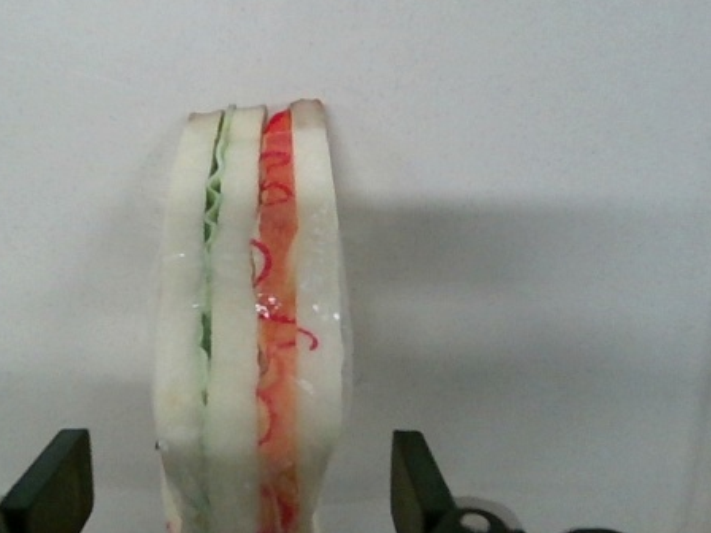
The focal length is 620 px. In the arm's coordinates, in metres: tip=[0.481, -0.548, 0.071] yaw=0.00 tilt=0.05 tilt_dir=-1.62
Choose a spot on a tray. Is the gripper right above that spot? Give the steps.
Tray: at (546, 51)
Spot straight below the gripper: (245, 447)
Offset right in the image ≈ 0.098 m
Offset up in the image ≈ 0.107 m
Image right, in the arm's axes = (cos(yaw), sin(yaw)) = (cos(0.00), sin(0.00)) = (1.000, 0.000)
Image up, in the arm's axes = (-sin(yaw), cos(yaw)) = (0.000, 1.000)
Move = offset right × image right + offset up × image up = 0.098 × (1.000, 0.000) + 0.107 × (0.000, 1.000) = (0.098, 0.107) m
New position = tip + move = (0.481, -0.548) + (0.098, 0.107) = (0.579, -0.441) m
Length of the move = √(0.098² + 0.107²) = 0.145 m
Lined up (within 0.02 m)? 0.145 ≥ 0.02, so no
